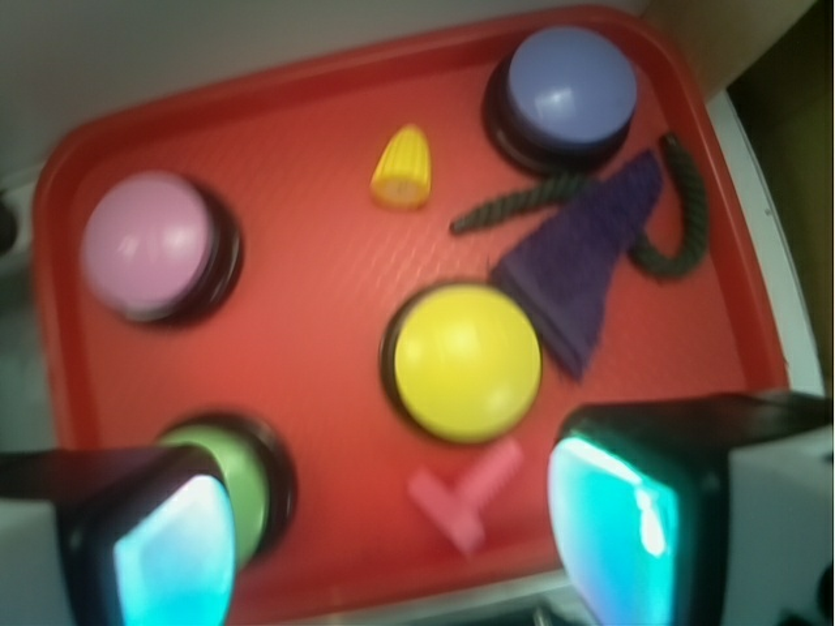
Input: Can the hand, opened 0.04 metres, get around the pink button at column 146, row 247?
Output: no
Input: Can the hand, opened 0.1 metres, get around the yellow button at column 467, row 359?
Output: yes
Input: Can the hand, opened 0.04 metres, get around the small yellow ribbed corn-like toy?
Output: yes
